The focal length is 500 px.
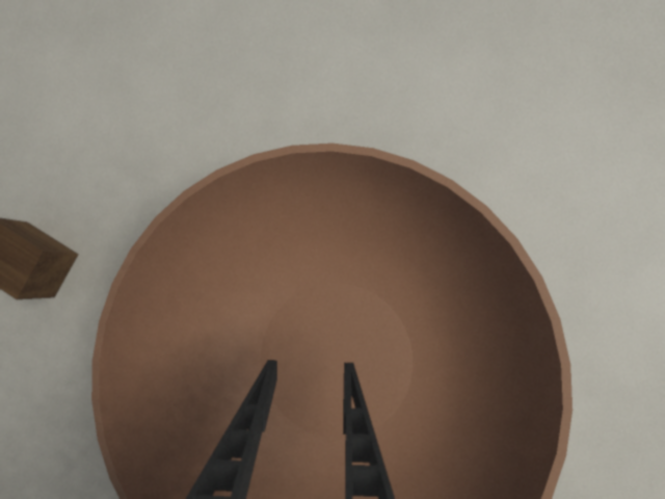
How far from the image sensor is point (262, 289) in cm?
22.9

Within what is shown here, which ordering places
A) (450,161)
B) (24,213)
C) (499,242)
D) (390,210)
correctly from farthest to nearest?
(24,213) → (450,161) → (390,210) → (499,242)

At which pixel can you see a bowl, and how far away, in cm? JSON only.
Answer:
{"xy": [318, 304], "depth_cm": 22.7}

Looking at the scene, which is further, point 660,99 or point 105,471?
point 105,471

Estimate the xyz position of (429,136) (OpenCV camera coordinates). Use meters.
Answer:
(0.045, -0.052, 0.228)

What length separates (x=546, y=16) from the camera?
22.3 cm

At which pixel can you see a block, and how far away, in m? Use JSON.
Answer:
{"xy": [31, 261], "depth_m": 0.226}

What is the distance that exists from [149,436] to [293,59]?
180 mm

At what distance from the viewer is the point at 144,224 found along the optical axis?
0.246 m

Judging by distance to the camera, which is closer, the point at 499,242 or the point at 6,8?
the point at 499,242

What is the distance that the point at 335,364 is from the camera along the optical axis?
0.224 m

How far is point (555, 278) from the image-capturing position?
0.710 ft

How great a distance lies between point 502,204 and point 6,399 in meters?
0.261

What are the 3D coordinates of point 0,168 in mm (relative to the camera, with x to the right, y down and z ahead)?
(-173, -42, 259)

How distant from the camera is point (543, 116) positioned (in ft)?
0.725

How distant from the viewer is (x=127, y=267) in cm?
18.7

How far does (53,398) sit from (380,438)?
16.3 cm

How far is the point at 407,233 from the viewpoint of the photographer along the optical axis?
20.6cm

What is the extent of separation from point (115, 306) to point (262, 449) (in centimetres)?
9.1
